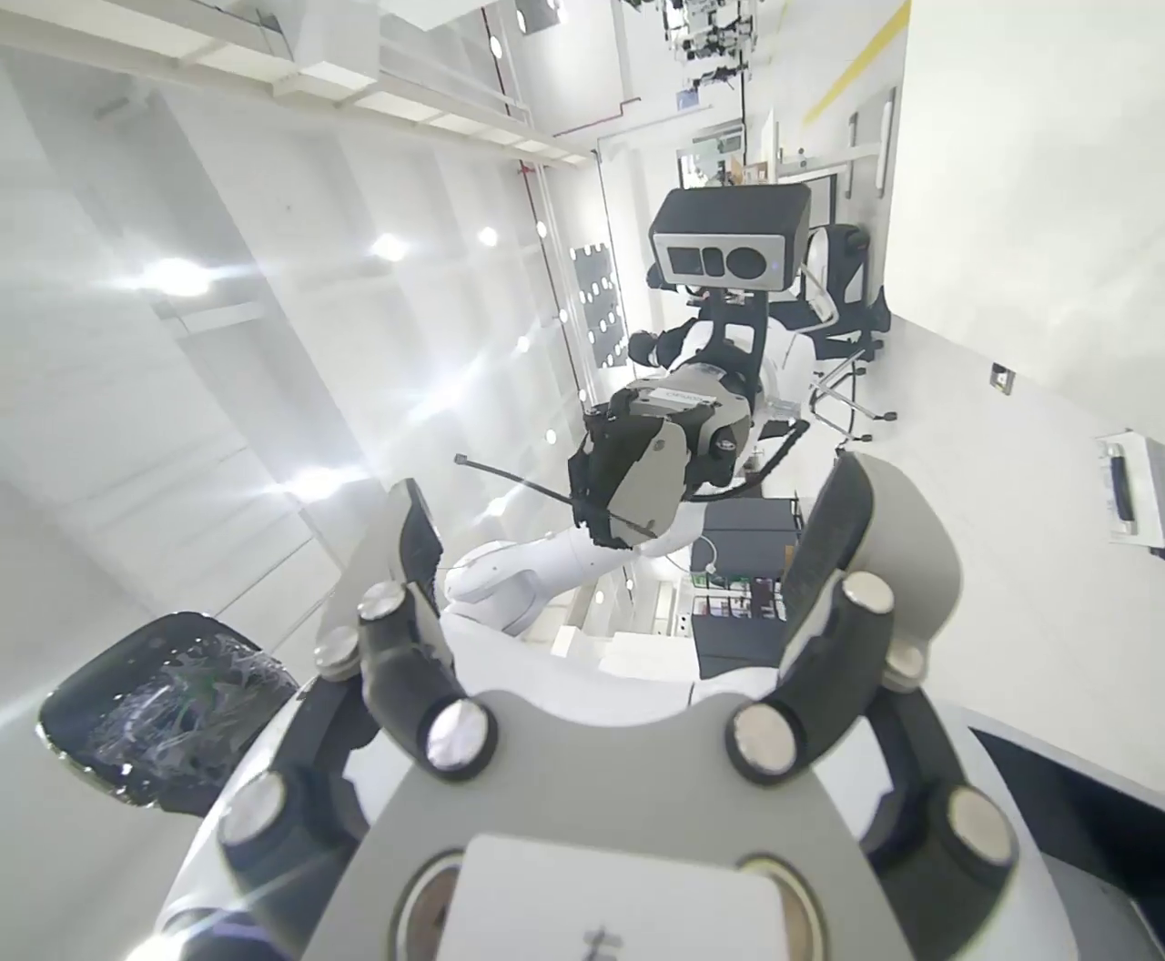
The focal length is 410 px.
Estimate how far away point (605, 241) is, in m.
6.858
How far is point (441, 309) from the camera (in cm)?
539.1
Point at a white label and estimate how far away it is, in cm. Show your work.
Location: (523, 899)
Edge pixels: (453, 898), (779, 898)
Size in pixels = 779 - 453 = 326 px
True size: about 3.6 cm
Distance = focal length * true size / size in pixels = 410 * 3.6 / 326 = 4.5 cm
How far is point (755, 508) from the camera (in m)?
4.900
